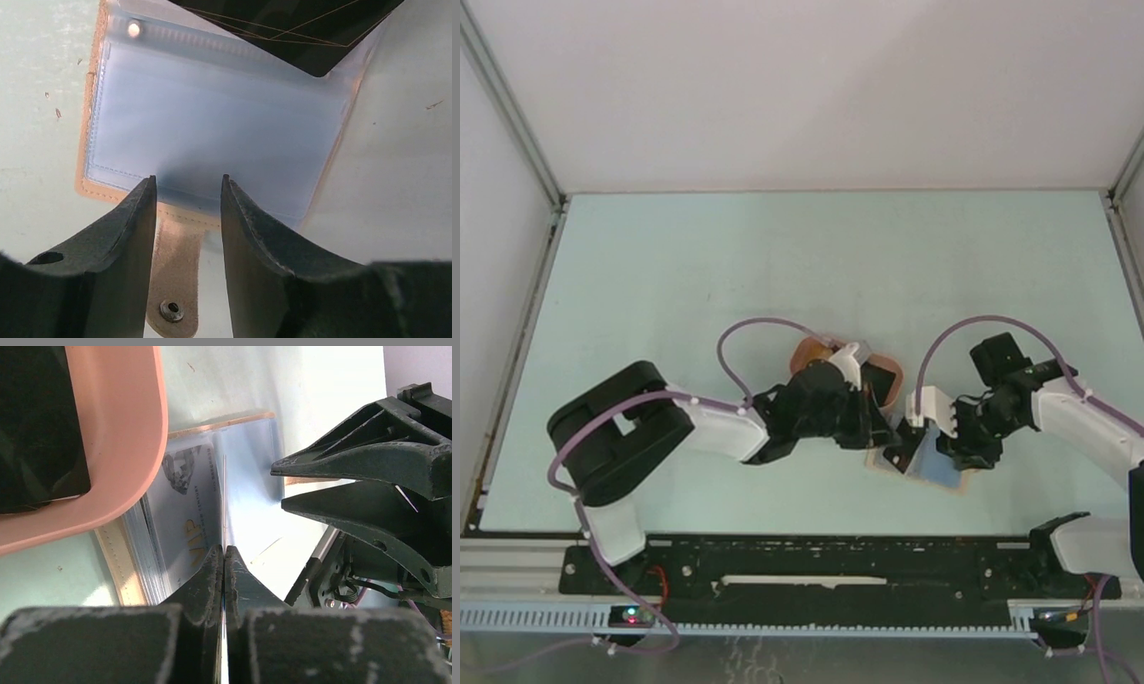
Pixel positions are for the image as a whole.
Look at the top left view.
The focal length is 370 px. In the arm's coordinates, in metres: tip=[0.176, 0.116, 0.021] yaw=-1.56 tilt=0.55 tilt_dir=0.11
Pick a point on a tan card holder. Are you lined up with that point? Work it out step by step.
Tan card holder: pixel (209, 118)
Spot straight below the gripper: (188, 177)
Gap right in the picture ≈ 0.008 m
Gap up in the picture ≈ 0.027 m
Picture right, in the arm's axes = (cos(yaw), sin(yaw)) = (cos(-1.56), sin(-1.56)) = (0.011, -1.000)
Picture up, in the arm's axes = (-sin(yaw), cos(yaw)) = (1.000, 0.011)
Move = gap right * picture right + gap up * picture up = 0.008 * (0.011, -1.000) + 0.027 * (1.000, 0.011) = (0.027, -0.008) m
Target = tip + move = (0.176, 0.116) + (0.027, -0.008) = (0.203, 0.108) m
Distance to move = sqrt(0.027^2 + (-0.008)^2) = 0.028 m
Lined up (within 0.02 m)? 0.028 >= 0.02, so no
